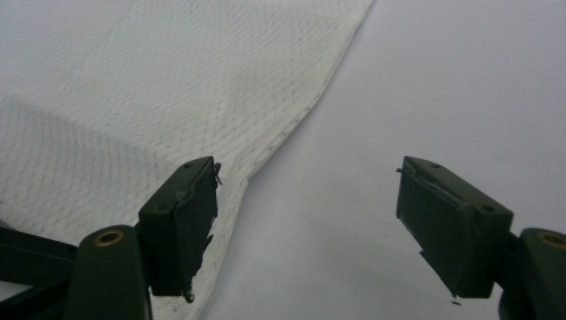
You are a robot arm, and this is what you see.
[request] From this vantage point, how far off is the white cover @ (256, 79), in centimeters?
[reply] ~20.7 centimetres.
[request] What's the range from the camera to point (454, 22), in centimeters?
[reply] ~21.4 centimetres.
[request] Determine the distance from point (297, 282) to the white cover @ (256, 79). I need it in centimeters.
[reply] ~13.7 centimetres.
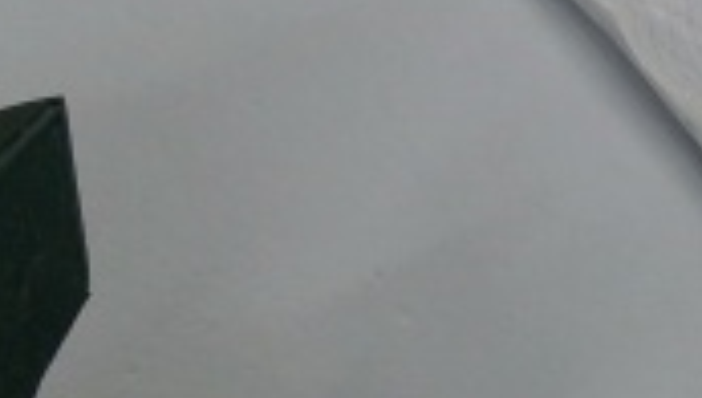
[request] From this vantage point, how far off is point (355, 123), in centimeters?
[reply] ~19.3 centimetres.
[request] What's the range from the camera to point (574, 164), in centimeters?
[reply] ~19.6 centimetres.
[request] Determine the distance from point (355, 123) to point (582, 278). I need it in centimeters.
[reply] ~5.8 centimetres.
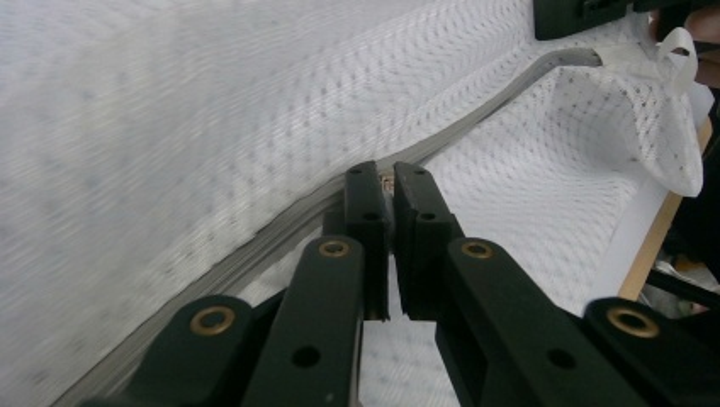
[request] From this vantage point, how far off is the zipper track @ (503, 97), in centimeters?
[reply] ~18.4 centimetres.
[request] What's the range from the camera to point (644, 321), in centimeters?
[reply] ~6.0 centimetres.
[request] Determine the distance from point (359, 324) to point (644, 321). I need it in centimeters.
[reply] ~4.7 centimetres.
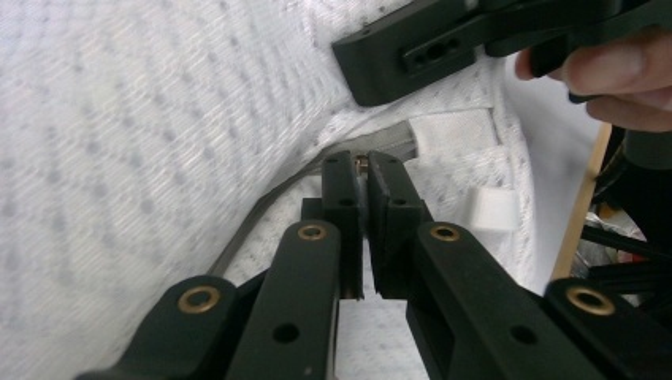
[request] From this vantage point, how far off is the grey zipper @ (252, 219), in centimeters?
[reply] ~10.9 centimetres.
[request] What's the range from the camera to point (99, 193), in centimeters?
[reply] ~9.4 centimetres.
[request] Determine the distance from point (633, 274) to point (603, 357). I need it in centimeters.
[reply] ~150.7 centimetres.
